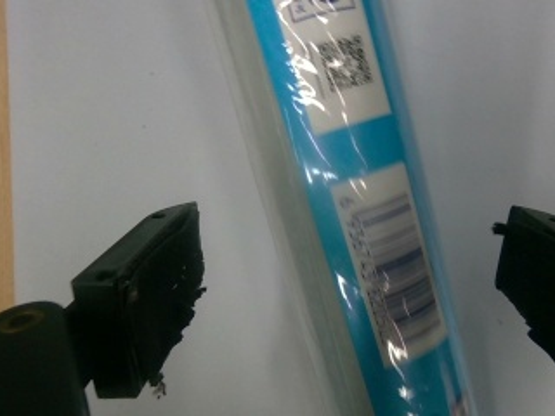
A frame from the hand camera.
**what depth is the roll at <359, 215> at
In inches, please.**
4.3

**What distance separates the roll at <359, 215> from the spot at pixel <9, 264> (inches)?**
7.4

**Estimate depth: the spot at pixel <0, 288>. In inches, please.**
8.1

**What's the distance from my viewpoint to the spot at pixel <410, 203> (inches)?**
4.4

